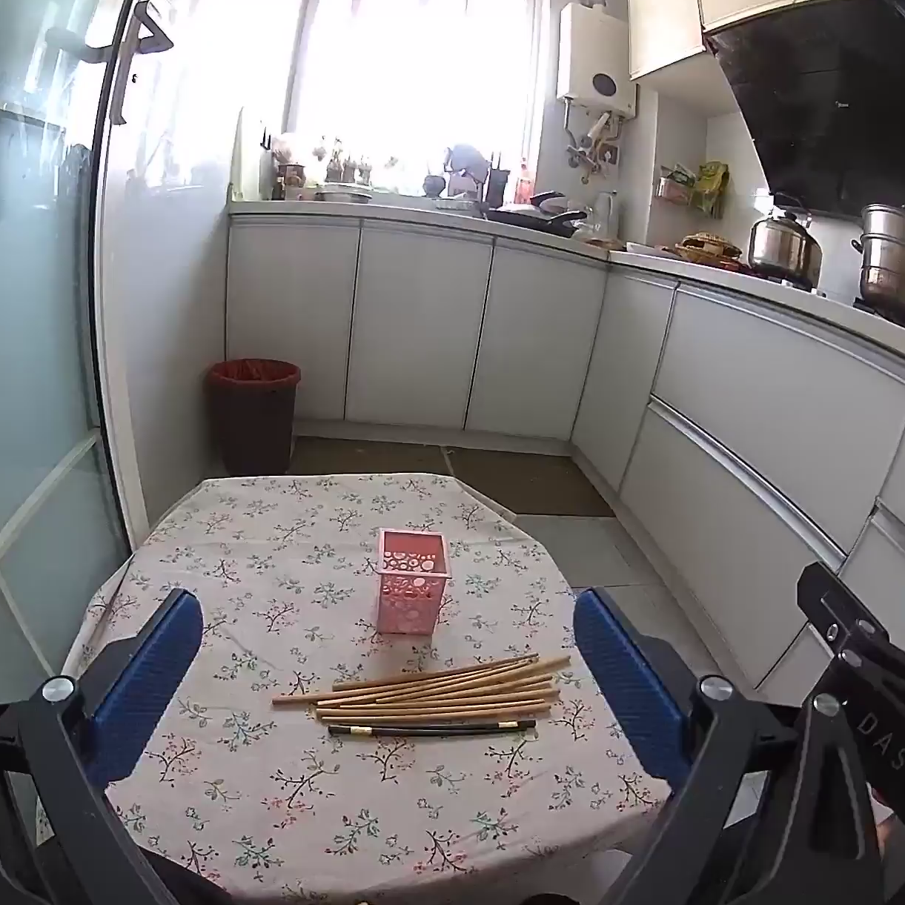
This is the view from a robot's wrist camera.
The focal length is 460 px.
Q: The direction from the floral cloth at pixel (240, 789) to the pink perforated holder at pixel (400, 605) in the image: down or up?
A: up
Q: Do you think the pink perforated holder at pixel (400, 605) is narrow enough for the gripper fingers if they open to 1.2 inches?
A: no
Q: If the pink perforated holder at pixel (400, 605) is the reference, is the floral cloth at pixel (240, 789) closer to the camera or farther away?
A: closer
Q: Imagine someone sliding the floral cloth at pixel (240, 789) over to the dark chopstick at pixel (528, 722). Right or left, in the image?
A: right
